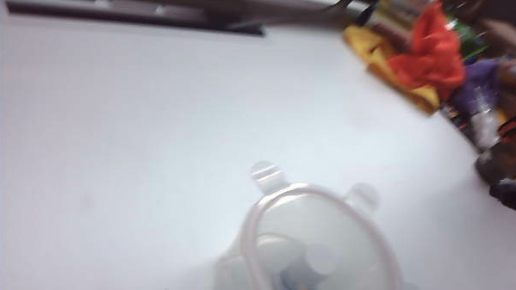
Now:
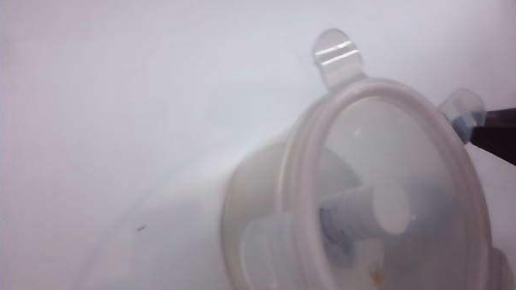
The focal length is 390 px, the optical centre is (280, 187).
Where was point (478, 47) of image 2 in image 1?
[411, 160]
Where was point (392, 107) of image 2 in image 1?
[311, 199]
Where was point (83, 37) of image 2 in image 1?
[130, 188]
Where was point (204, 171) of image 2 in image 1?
[202, 256]
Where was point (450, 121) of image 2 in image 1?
[355, 203]
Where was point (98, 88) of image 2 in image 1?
[138, 214]
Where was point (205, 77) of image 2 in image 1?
[200, 201]
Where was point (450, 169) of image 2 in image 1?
[363, 233]
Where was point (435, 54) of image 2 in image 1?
[372, 169]
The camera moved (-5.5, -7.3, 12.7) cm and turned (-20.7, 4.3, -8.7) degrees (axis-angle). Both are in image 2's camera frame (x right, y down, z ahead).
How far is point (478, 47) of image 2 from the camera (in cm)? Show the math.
Same point in image 1: (411, 160)
Lens distortion: small
Without the rotation = (411, 160) rotated by (20.7, -4.3, 8.7) degrees = (403, 31)
Disparity in x = 403 - 478 = -75 px
Pixels from centre = 403 - 280 = 123 px
Depth = (focal length · move right - pixels from centre · move ahead) / disparity = (390 · (-5.5) - 123 · 12.7) / (-75) = (-2145 - 1562.1) / (-75) = -3707.1 / (-75) = 49.4 cm
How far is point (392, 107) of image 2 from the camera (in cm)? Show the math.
Same point in image 1: (311, 199)
Lens distortion: small
Without the rotation = (311, 199) rotated by (20.7, -4.3, 8.7) degrees = (291, 57)
Disparity in x = 291 - 392 = -101 px
Pixels from centre = 291 - 280 = 11 px
Depth = (focal length · move right - pixels from centre · move ahead) / disparity = (390 · (-5.5) - 11 · 12.7) / (-101) = (-2145 - 139.7) / (-101) = -2284.7 / (-101) = 22.6 cm
